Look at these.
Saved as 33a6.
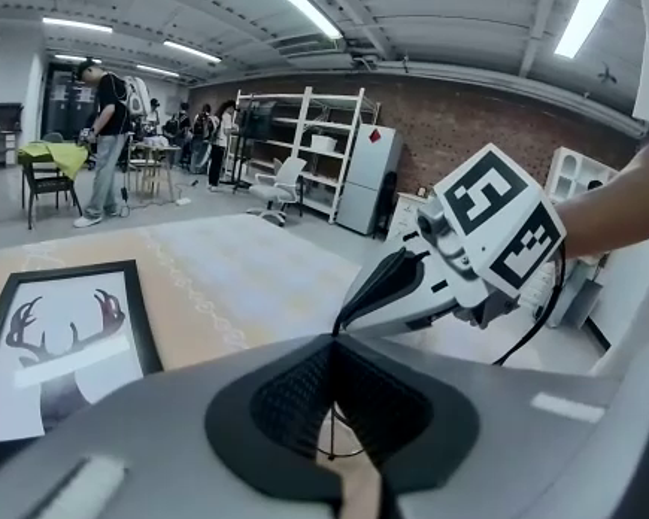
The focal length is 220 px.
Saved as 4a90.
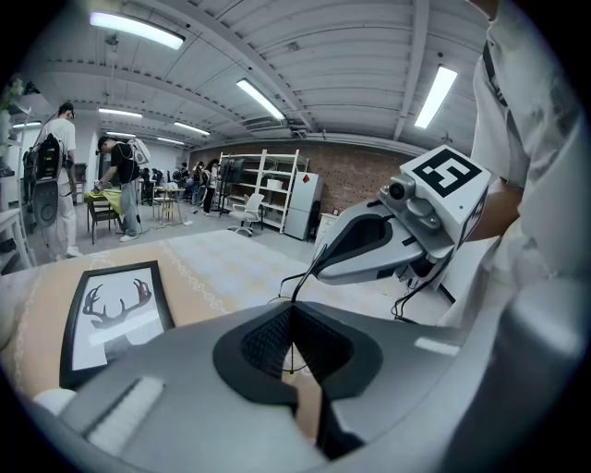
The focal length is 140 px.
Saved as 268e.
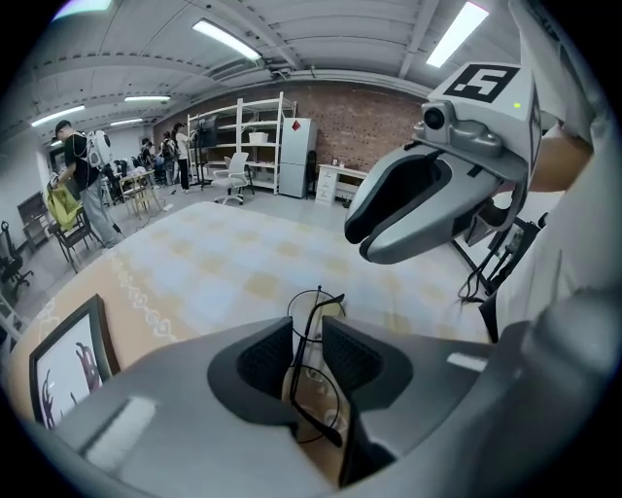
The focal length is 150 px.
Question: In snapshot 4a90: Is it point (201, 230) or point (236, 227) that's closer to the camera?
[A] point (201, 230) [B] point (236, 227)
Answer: [A] point (201, 230)

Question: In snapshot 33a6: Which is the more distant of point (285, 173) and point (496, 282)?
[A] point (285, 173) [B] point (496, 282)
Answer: [A] point (285, 173)

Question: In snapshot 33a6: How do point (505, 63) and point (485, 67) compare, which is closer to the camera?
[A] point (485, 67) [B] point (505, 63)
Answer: [B] point (505, 63)

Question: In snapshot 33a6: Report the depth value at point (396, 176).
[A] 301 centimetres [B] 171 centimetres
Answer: [A] 301 centimetres

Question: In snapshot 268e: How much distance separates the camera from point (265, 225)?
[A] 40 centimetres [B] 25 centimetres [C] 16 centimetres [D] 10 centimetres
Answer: [B] 25 centimetres

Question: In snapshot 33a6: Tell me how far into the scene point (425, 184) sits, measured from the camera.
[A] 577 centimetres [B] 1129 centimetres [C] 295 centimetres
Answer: [C] 295 centimetres

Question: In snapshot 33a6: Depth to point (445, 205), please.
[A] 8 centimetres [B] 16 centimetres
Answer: [B] 16 centimetres

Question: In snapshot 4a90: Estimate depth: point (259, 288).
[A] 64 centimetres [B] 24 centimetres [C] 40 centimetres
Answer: [B] 24 centimetres

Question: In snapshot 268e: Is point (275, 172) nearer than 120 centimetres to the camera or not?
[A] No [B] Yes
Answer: [A] No

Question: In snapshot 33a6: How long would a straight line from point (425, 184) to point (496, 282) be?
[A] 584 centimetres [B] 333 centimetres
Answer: [B] 333 centimetres

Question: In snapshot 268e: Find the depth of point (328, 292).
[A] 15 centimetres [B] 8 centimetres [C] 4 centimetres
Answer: [A] 15 centimetres

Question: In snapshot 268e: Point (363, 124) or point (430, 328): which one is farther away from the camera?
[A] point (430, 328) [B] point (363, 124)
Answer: [B] point (363, 124)

